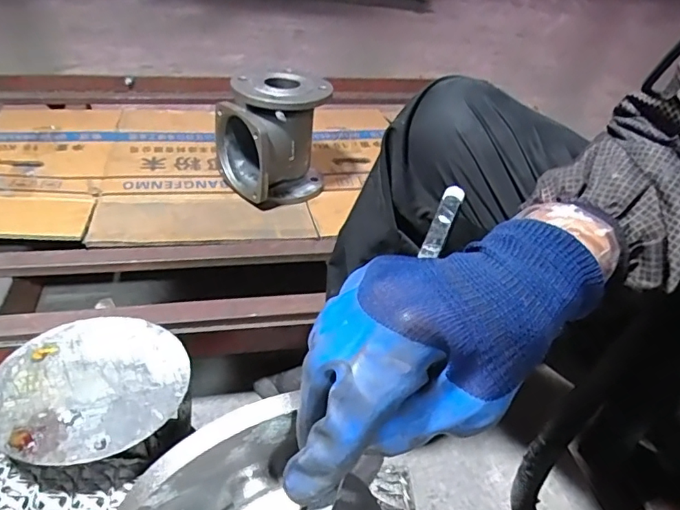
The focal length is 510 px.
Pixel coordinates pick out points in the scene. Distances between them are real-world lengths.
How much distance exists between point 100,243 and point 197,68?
1.451m

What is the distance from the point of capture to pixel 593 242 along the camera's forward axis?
0.254 meters

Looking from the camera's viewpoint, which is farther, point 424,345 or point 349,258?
point 349,258

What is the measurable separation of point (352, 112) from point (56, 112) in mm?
714

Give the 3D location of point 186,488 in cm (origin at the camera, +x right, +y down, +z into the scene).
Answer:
(-8.0, 12.2, 25.7)

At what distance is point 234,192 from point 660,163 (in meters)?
0.773

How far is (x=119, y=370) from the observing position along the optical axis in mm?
449

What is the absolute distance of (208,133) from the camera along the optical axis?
1.178 metres

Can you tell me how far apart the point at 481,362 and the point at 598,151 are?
0.162m

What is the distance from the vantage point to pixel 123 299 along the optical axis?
0.891 meters

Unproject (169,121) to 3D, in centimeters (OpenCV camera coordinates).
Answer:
(-40.6, -31.5, 120.0)

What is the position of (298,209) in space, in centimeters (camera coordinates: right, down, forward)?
(-7.8, -8.5, 95.3)

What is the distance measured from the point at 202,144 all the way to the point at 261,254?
0.405 m

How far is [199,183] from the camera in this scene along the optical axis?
0.988 m

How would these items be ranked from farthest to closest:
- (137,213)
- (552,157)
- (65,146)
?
(65,146) → (137,213) → (552,157)

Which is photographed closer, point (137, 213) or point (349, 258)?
point (349, 258)

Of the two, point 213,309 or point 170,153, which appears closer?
point 213,309

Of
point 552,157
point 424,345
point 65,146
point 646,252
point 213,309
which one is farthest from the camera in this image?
point 65,146

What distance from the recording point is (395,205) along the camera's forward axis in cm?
47.9

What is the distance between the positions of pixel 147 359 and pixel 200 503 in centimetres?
22.2

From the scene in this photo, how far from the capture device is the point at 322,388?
0.231m

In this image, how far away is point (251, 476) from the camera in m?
0.272

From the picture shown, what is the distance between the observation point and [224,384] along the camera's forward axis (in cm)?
74.1
